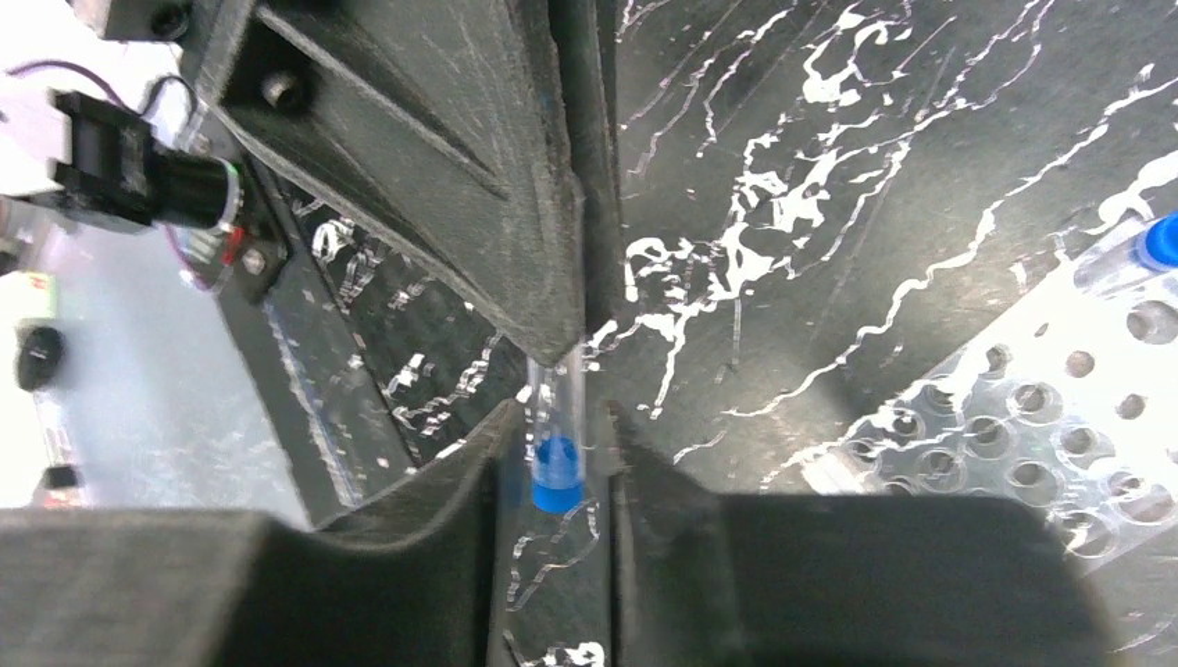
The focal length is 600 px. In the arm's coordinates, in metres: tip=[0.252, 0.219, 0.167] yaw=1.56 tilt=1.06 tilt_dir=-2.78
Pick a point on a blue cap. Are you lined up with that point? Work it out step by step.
Blue cap: at (557, 485)
Spot straight below the gripper: (558, 410)
Gap right in the picture ≈ 0.003 m
Gap up in the picture ≈ -0.017 m
Picture right, in the arm's axes = (cos(yaw), sin(yaw)) = (cos(1.56), sin(1.56)) = (0.011, 1.000)
Picture up, in the arm's axes = (-sin(yaw), cos(yaw)) = (-1.000, 0.011)
Move = gap right × picture right + gap up × picture up = 0.003 × (0.011, 1.000) + (-0.017) × (-1.000, 0.011) = (0.017, 0.003) m
Target = tip + move = (0.252, 0.219) + (0.017, 0.003) = (0.269, 0.222) m
Distance to move = √(0.017² + 0.003²) = 0.017 m
Lined up (within 0.02 m)? 0.017 < 0.02, so yes
